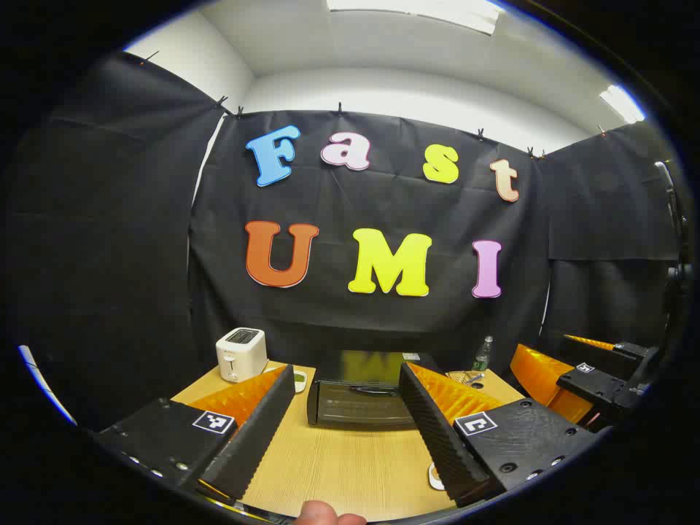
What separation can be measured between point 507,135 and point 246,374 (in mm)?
1718

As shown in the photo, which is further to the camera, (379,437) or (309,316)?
(309,316)

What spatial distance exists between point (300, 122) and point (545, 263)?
136.1 centimetres

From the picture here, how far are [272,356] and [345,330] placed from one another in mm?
333

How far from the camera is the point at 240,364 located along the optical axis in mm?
553

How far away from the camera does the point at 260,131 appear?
87.2 centimetres

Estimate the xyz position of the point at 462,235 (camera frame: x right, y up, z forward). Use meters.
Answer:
(0.468, 0.133, 0.886)

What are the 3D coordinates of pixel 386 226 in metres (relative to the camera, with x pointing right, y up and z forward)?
(0.142, 0.162, 0.900)

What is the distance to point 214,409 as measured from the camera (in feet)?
0.231

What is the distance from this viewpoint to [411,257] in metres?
0.894

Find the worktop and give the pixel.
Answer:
[341, 467]

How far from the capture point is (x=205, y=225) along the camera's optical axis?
31.68 inches

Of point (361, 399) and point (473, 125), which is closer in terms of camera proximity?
point (361, 399)

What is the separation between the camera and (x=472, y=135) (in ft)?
3.021

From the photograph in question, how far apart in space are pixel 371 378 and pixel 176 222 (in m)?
0.881

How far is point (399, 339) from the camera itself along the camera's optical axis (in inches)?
34.09

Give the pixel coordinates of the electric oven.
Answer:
(359,397)

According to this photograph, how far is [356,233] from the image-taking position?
89.6 centimetres

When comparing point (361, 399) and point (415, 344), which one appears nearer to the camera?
point (361, 399)
